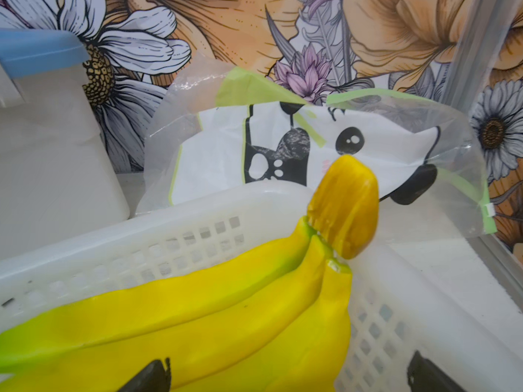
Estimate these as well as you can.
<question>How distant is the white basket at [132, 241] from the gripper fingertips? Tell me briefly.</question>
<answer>Around 13.1 cm, I'd say.</answer>
